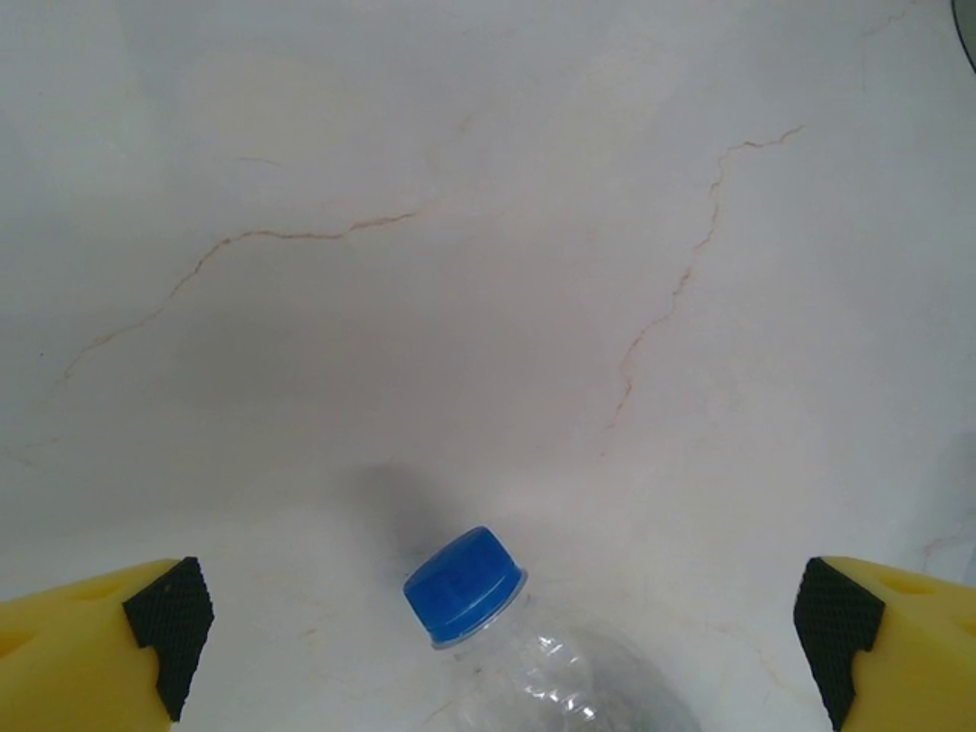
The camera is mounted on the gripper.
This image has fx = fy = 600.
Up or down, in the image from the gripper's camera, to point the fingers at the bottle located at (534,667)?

Down

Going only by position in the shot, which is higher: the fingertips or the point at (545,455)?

The point at (545,455)

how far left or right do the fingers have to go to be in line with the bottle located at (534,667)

Right by 13 millimetres

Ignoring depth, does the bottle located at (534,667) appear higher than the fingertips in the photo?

No

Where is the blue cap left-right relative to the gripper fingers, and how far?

Left by 7 millimetres

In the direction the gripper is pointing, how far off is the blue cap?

47 millimetres

